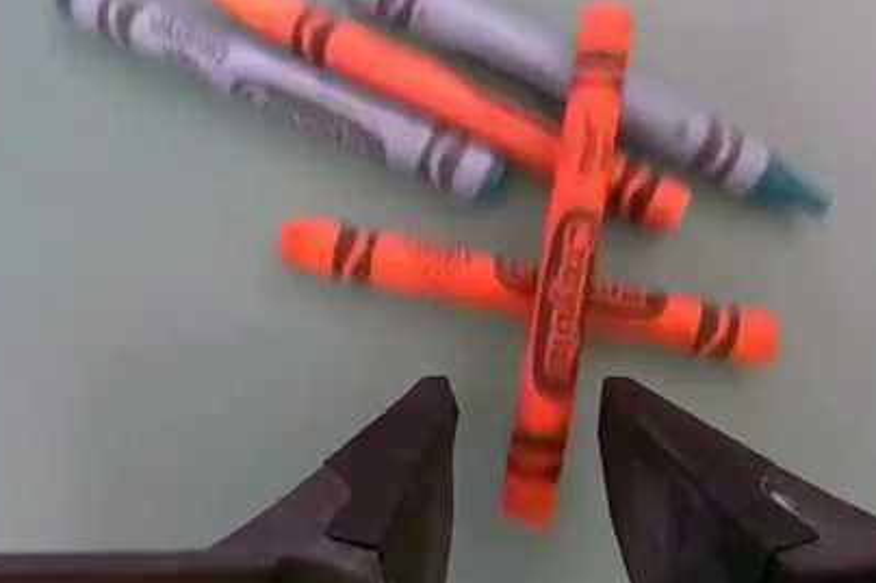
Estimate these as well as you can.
Up or down, going by the wrist camera, to point the end effector at the orange crayon at (554, 306)?
A. down B. up
=> B. up
How much more forward travel do the fingers need to be level with the orange crayon at (554, 306) in centimeters?
=> 0.7 centimeters
teleop check: sideways distance from claw to the orange crayon at (554, 306) in centimeters?
=> right: 0.4 centimeters
